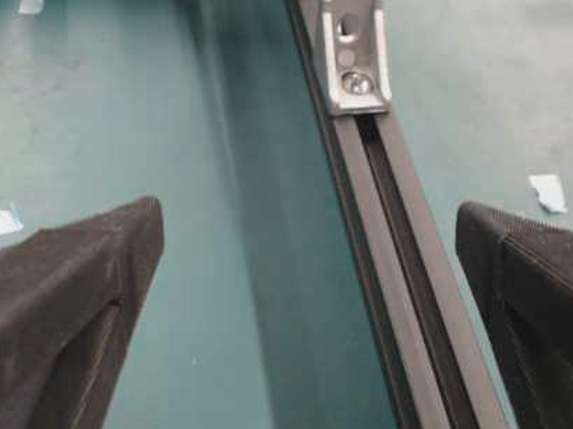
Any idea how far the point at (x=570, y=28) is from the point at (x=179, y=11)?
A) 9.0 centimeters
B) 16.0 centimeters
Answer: B
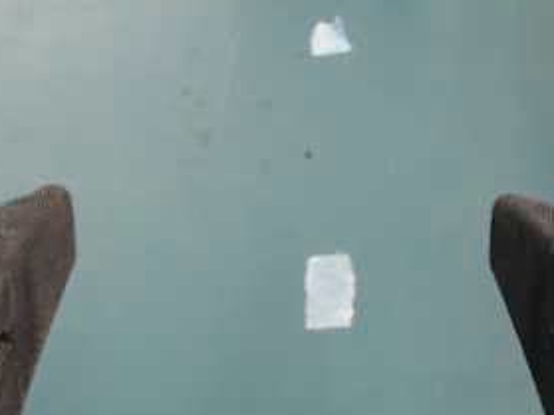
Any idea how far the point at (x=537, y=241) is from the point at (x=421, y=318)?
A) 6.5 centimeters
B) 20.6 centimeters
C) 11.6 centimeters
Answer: C
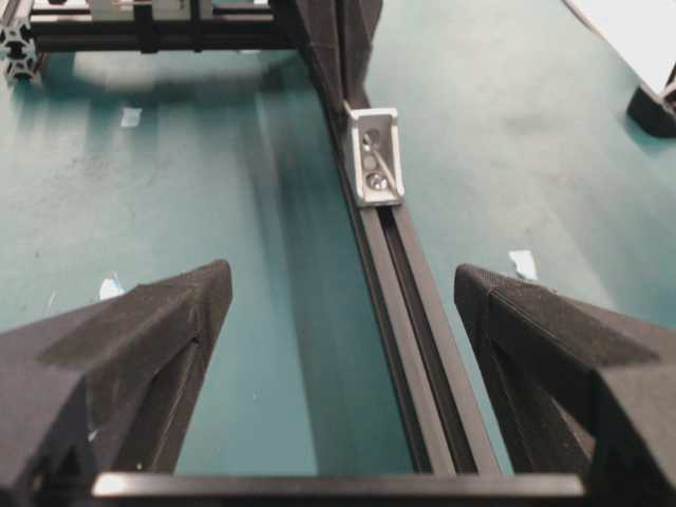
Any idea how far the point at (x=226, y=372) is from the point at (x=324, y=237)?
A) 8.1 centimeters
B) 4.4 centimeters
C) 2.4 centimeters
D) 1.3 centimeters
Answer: A
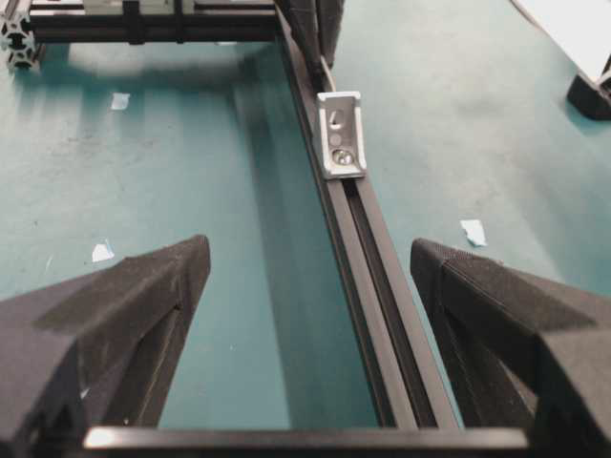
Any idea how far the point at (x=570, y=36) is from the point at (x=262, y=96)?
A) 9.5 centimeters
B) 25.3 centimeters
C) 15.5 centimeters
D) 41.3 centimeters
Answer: B
